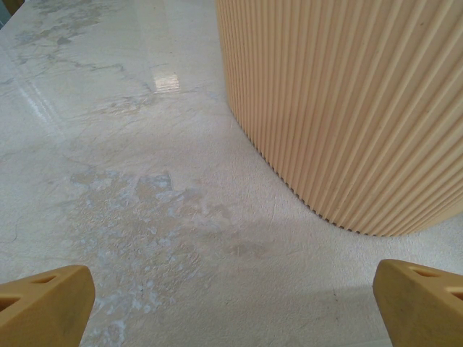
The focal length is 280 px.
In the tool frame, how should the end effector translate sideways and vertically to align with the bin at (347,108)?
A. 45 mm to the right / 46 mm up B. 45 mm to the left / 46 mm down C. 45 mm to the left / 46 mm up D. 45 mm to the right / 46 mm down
A
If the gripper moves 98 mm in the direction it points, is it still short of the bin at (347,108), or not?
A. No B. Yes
A
